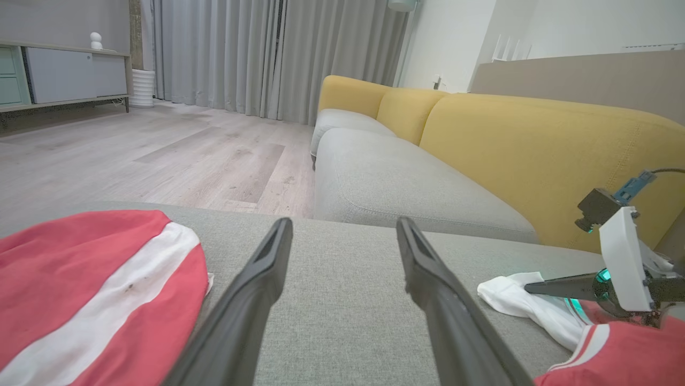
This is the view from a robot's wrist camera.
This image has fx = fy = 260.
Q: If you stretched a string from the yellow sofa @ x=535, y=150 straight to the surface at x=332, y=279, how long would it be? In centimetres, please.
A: 83.1 centimetres
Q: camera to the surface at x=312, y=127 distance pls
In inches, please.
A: 134.8 inches
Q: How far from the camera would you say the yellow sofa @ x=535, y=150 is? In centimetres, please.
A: 78.8 centimetres
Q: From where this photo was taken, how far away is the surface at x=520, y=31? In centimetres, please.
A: 160.1 centimetres
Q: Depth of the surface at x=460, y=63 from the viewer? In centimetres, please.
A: 184.7 centimetres
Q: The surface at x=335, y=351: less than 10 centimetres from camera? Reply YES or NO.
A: NO
